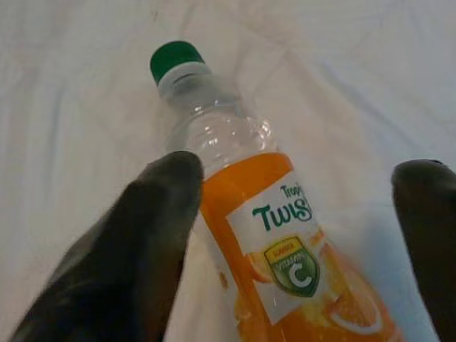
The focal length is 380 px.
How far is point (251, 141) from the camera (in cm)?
17.4
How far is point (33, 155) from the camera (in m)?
0.26
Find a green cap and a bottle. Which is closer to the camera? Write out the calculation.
Green cap: at (171, 54), depth ≈ 20.9 cm
Bottle: at (300, 301), depth ≈ 14.3 cm
Depths: 14.3 < 20.9
Answer: bottle
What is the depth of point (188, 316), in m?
0.20
